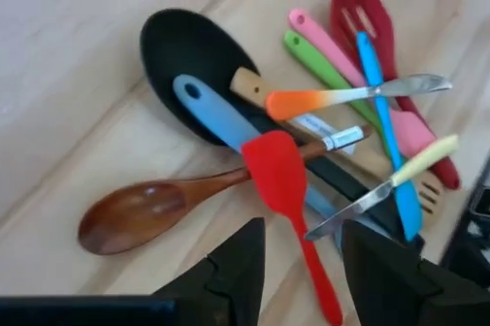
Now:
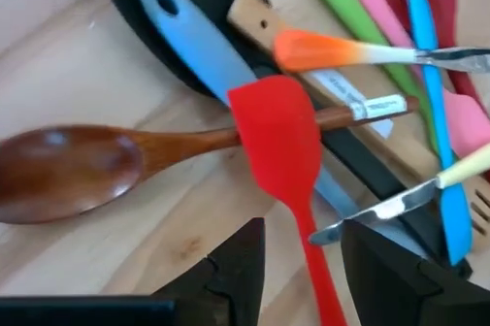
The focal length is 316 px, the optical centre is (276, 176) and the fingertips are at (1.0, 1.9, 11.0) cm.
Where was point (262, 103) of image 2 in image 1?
[265, 152]
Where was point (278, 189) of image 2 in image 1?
[280, 207]
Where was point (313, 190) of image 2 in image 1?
[304, 203]
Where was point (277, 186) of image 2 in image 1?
[278, 205]
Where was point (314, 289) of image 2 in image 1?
[310, 271]
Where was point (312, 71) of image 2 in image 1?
[295, 117]
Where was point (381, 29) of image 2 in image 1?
[342, 74]
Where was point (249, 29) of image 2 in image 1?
[247, 95]
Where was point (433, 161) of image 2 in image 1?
[387, 164]
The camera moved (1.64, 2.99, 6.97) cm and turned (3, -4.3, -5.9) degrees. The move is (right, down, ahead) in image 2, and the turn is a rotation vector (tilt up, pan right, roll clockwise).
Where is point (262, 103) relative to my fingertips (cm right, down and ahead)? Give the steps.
Match in image 1: (265, 152)
Lens distortion: small
With the camera's turn undone = (265, 152) rotated by (-3, 4.3, 5.9) degrees = (290, 169)
Parallax in y = 169 − 103 = 66 px
Pixels from centre = 169 − 176 = -7 px
Depth = (focal length × move down − pixels from centre × move ahead) / parallax = (316 × 2.99 − (-7) × 6.97) / 66 = (944.84 − (-48.79)) / 66 = 993.63 / 66 = 15.1 cm
Right of the camera = (x − centre x) × depth / focal length = (262 − 276) × 15.1 / 316 = -0.7 cm
Down from the camera = (y − centre y) × depth / focal length = (103 − 176) × 15.1 / 316 = -3.5 cm
From the fingertips = (right, down, depth) − fingertips = (-0.7, -3.5, 15.1) − (1.0, 1.9, 11.0) = (-1.7, -5.4, 4.1) cm
Between the fingers? no
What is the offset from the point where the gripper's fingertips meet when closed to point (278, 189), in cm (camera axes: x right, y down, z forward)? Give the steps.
Match in image 1: (280, 207)
Lens distortion: small
With the camera's turn undone = (280, 207) rotated by (-3, 4.3, 5.9) degrees = (300, 225)
Parallax in y = 225 − 189 = 36 px
Pixels from centre = 225 − 176 = 49 px
Depth = (focal length × move down − pixels from centre × move ahead) / parallax = (316 × 2.99 − 49 × 6.97) / 36 = (944.84 − 341.53) / 36 = 603.31 / 36 = 16.8 cm
Right of the camera = (x − centre x) × depth / focal length = (278 − 276) × 16.8 / 316 = 0.1 cm
Down from the camera = (y − centre y) × depth / focal length = (189 − 176) × 16.8 / 316 = 0.7 cm
From the fingertips = (right, down, depth) − fingertips = (0.1, 0.7, 16.8) − (1.0, 1.9, 11.0) = (-0.9, -1.2, 5.8) cm
Between the fingers? no
